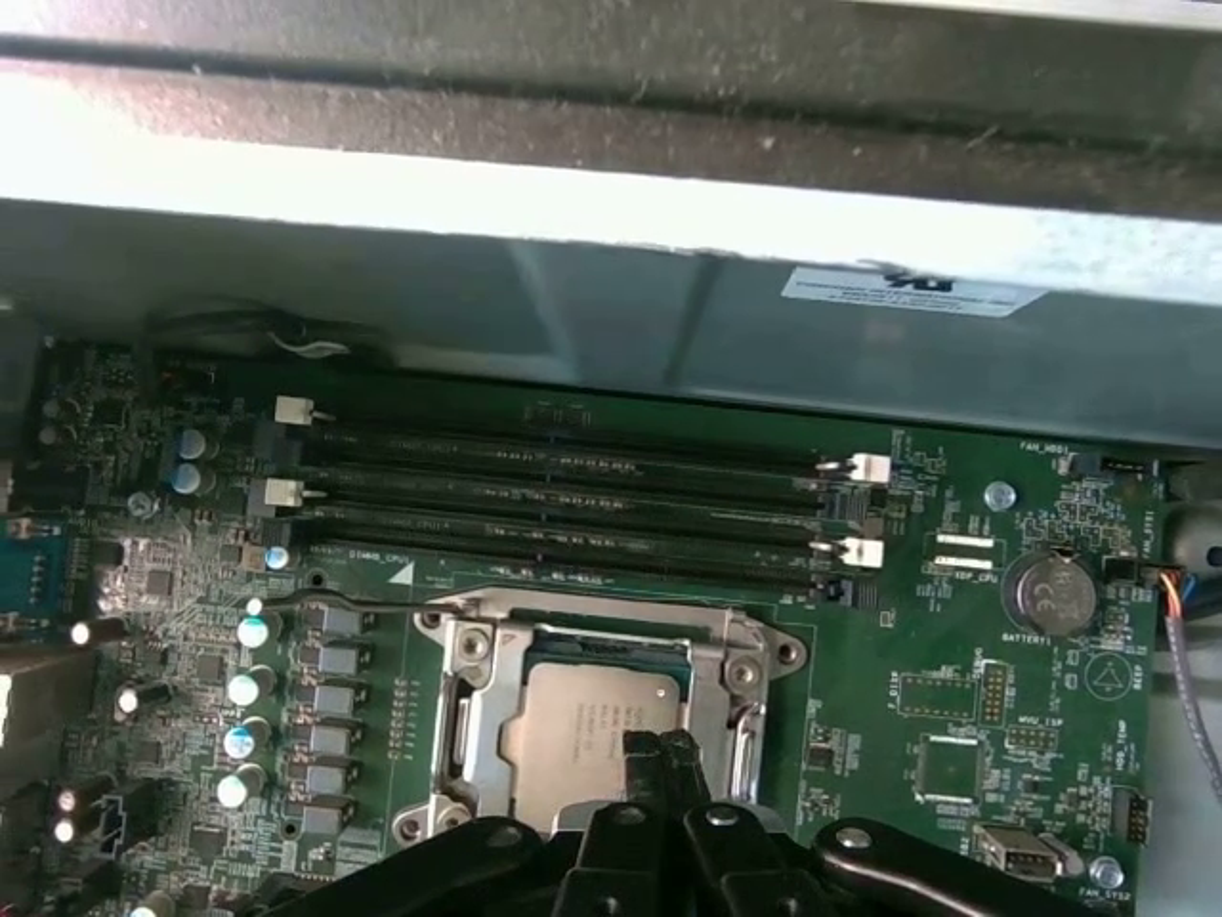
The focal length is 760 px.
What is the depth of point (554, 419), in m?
0.200
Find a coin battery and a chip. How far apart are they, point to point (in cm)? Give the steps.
Coin battery: at (1045, 597), depth ≈ 19.1 cm
Chip: at (581, 709), depth ≈ 18.9 cm
Offset across the image ≈ 12.1 cm
Depth offset = 19.1 − 18.9 = 0.2 cm
Total distance = √(offset across the image² + depth offset²) = √(12.1² + 0.2²) = 12.1 cm
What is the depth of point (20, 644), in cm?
19.3
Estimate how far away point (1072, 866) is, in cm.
18.2
